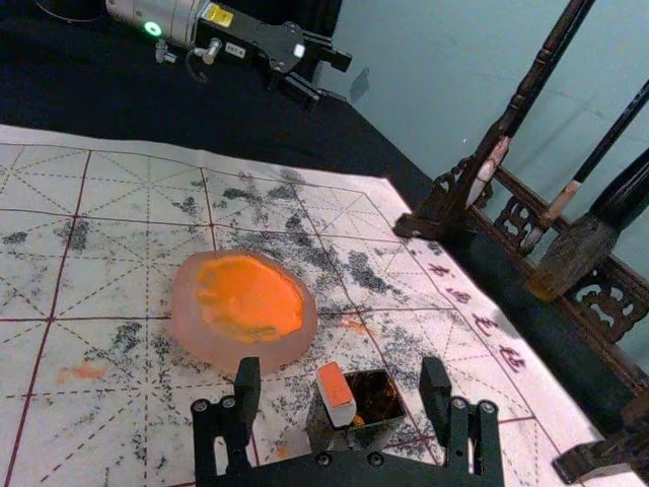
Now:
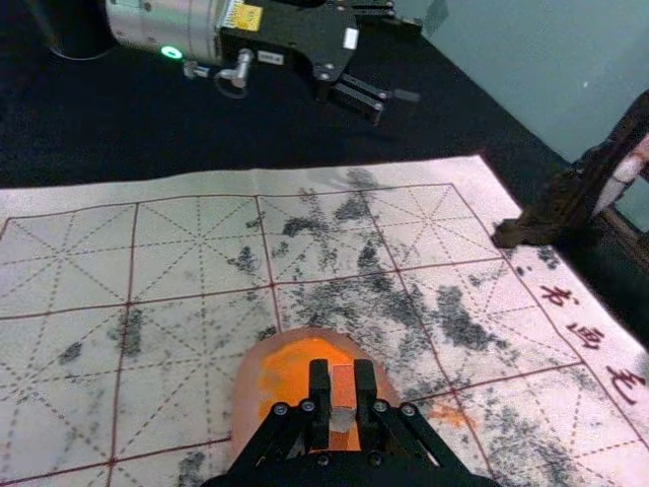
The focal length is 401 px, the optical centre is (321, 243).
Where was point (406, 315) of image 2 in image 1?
[323, 263]
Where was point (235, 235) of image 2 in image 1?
[181, 188]
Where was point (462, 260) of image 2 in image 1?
[369, 238]
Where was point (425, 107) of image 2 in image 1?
[346, 143]
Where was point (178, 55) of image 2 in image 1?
[158, 32]
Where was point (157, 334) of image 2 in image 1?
[103, 239]
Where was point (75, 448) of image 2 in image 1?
[14, 304]
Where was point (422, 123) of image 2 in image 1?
[343, 152]
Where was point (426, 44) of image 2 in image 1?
[350, 107]
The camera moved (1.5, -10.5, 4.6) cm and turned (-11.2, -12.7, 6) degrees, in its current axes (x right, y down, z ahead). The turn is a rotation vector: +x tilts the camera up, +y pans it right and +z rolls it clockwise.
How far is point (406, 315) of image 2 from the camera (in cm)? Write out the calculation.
Match in image 1: (323, 263)
Lens distortion: small
Without the rotation = (323, 263) rotated by (11.2, 12.7, -6) degrees = (412, 178)
Parallax in y = 178 - 315 = -137 px
Pixels from centre = 178 - 243 = -65 px
Depth = (focal length × move down - pixels from centre × move ahead) / parallax = (401 × (-10.5) - (-65) × 4.6) / (-137) = (-4210.5 - (-299)) / (-137) = -3911.5 / (-137) = 28.6 cm
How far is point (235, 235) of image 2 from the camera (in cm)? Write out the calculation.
Match in image 1: (181, 188)
Lens distortion: small
Without the rotation = (181, 188) rotated by (11.2, 12.7, -6) degrees = (262, 120)
Parallax in y = 120 - 235 = -115 px
Pixels from centre = 120 - 243 = -123 px
Depth = (focal length × move down - pixels from centre × move ahead) / parallax = (401 × (-10.5) - (-123) × 4.6) / (-115) = (-4210.5 - (-565.8)) / (-115) = -3644.7 / (-115) = 31.7 cm
